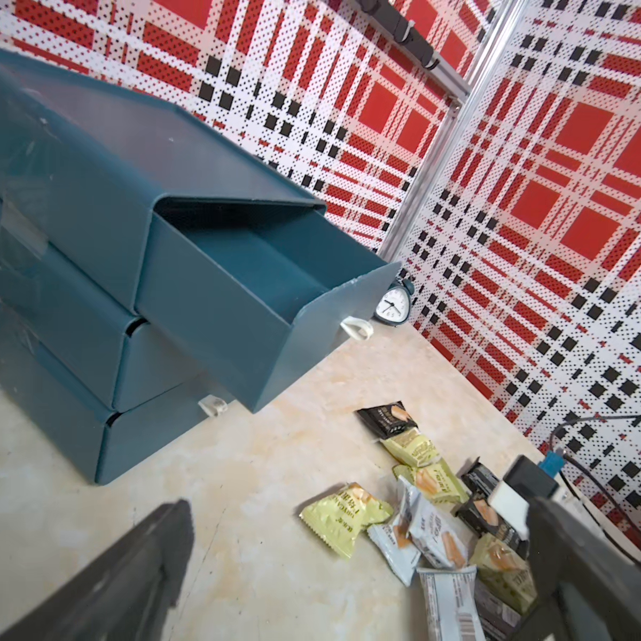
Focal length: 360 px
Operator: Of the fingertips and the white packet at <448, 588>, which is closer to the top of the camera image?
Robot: the fingertips
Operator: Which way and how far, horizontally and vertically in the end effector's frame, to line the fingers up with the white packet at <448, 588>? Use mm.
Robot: 82 millimetres right; 259 millimetres down
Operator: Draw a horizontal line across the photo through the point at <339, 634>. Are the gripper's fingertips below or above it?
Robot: above
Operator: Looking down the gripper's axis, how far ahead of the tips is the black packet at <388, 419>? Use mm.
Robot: about 310 millimetres
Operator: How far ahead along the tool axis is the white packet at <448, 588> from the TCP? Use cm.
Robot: about 12.1 centimetres
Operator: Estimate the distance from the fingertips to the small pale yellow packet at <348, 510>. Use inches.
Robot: about 10.4 inches
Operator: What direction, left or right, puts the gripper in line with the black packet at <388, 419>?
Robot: right
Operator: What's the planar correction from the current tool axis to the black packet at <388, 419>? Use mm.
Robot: 43 millimetres right; 245 millimetres down
